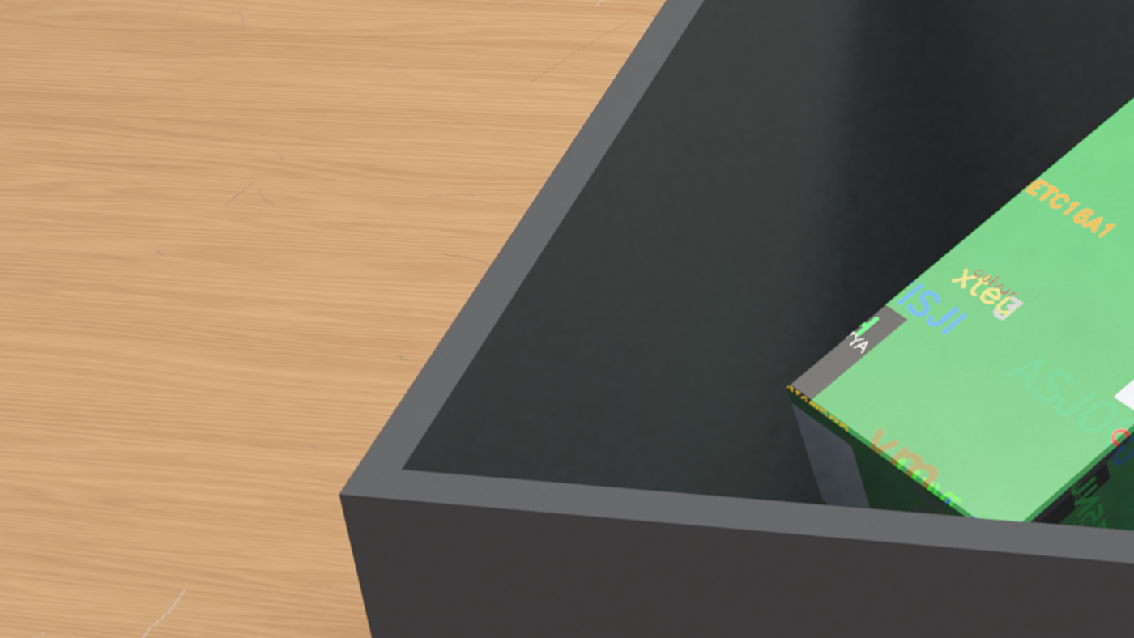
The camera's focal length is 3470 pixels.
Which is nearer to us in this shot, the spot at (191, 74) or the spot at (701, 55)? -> spot at (701, 55)
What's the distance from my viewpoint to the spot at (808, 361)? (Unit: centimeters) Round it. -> 92
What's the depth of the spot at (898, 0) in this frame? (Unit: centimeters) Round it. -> 98
